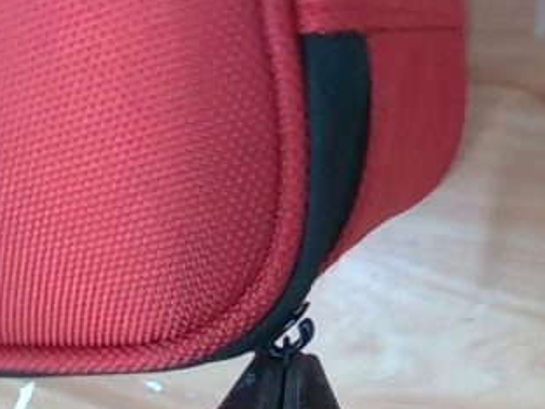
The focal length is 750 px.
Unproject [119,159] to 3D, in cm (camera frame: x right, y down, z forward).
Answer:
(-2.4, -0.7, 12.1)

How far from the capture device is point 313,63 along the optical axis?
11.8 centimetres

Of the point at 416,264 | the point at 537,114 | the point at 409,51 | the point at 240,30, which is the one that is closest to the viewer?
the point at 240,30

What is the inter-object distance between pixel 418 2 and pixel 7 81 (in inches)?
2.90

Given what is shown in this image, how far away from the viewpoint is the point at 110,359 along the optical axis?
5.08 inches

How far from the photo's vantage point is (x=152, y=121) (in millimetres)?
118

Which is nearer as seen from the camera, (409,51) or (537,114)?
(409,51)

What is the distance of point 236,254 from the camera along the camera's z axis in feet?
0.40

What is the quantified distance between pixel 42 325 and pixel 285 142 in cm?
5.4

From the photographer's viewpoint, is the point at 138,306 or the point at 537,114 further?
the point at 537,114

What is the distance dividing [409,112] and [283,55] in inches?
1.40

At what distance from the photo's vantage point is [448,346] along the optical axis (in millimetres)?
217

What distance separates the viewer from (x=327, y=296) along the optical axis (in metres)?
0.23

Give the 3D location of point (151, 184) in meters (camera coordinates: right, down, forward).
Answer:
(-0.019, -0.003, 0.120)

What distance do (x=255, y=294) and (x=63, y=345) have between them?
3.6cm

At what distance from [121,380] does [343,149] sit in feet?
0.60

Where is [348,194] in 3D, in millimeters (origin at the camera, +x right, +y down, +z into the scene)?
(13, -1, 125)

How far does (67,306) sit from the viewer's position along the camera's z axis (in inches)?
5.10

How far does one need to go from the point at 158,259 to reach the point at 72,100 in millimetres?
28

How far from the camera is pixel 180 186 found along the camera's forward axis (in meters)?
0.12

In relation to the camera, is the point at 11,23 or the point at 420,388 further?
the point at 420,388

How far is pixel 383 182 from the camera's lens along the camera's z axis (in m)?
0.14

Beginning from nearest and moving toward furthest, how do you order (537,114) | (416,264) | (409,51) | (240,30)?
(240,30), (409,51), (537,114), (416,264)
